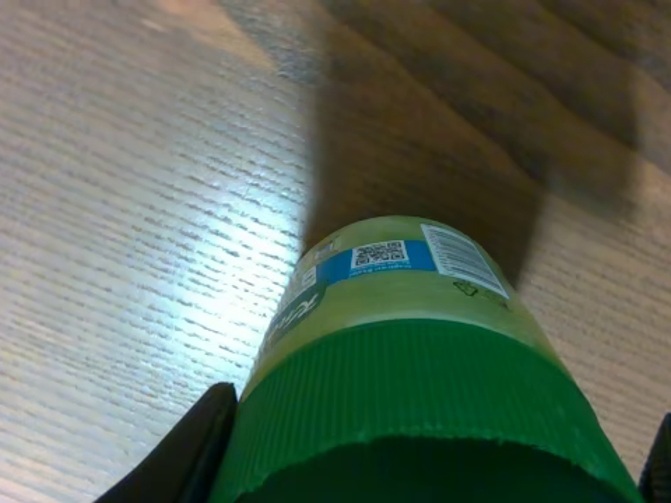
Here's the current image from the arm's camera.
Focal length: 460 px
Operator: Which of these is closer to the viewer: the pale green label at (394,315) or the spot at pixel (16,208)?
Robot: The pale green label at (394,315)
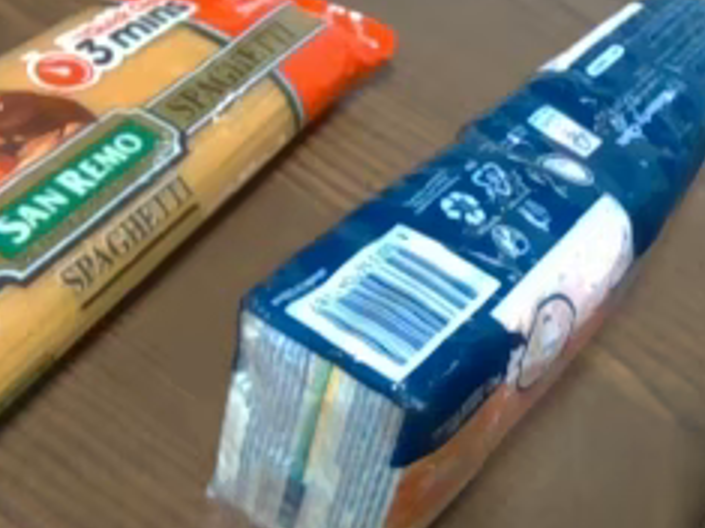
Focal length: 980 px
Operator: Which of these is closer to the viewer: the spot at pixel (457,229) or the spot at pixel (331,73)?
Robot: The spot at pixel (457,229)
